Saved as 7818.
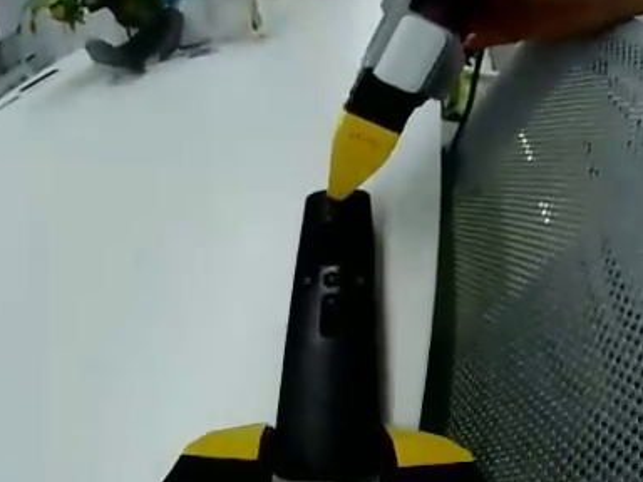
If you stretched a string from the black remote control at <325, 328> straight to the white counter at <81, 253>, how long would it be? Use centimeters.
about 17.3 centimetres
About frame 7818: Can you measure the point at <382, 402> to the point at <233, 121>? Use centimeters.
about 26.5 centimetres
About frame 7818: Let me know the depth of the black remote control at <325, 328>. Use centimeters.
about 12.6 centimetres
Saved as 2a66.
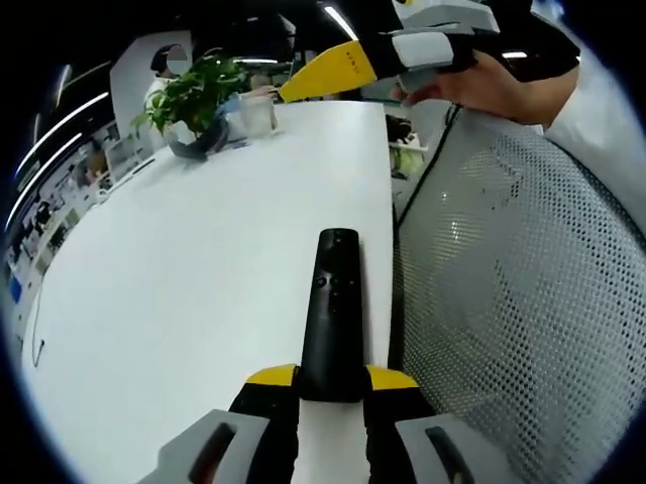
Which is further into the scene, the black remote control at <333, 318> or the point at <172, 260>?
the point at <172, 260>
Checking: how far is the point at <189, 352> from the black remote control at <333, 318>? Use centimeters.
about 12.3 centimetres
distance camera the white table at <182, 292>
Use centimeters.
about 17.0 centimetres
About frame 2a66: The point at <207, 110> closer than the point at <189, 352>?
no
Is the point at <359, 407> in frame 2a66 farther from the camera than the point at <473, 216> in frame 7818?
no
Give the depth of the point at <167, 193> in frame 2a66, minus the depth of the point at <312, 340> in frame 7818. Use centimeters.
19.5 centimetres
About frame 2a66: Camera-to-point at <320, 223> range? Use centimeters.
about 23.1 centimetres
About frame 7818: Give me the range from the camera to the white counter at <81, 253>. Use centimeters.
about 19.3 centimetres
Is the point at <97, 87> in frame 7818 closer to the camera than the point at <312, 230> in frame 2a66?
no
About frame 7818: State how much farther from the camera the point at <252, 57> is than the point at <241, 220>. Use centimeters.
about 23.9 centimetres
